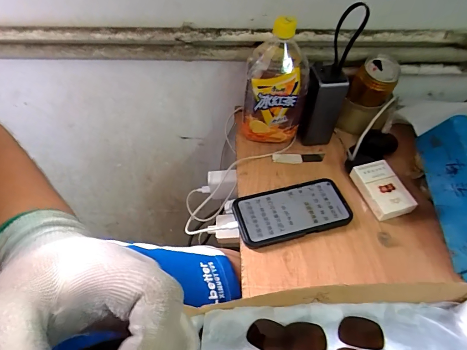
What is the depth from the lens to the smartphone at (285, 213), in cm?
47.7
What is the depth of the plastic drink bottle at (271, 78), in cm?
52.2
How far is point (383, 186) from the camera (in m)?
0.483
